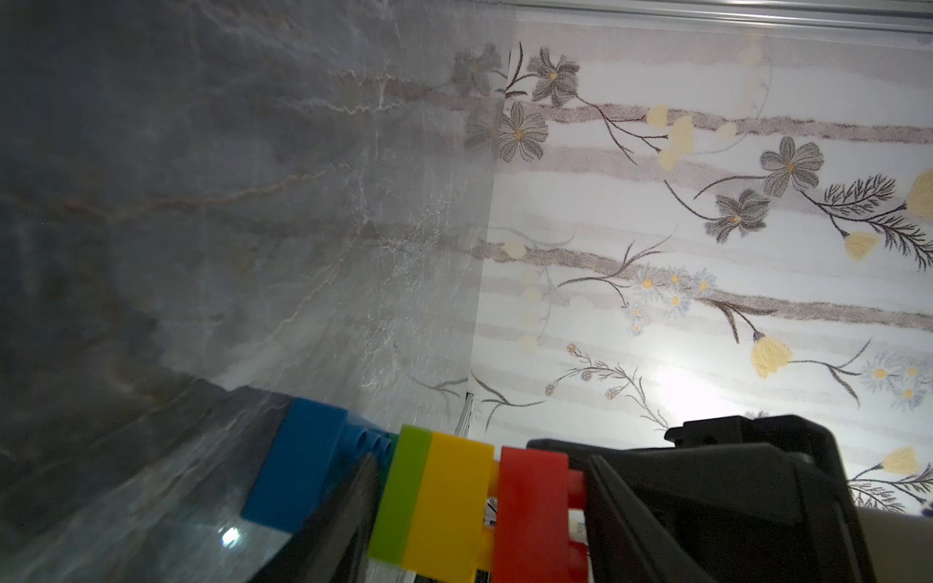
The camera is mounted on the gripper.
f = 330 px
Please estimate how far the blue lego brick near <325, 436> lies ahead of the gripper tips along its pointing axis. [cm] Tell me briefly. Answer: 0.7 centimeters or so.
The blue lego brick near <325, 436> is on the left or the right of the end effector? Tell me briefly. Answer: Left, I think.
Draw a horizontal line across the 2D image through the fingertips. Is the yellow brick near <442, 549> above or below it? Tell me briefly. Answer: In the 2D image, the yellow brick near <442, 549> is below the fingertips.
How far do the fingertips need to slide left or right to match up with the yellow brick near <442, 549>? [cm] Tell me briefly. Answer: Approximately 0.9 centimeters left.
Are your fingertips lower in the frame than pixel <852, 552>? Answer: No.
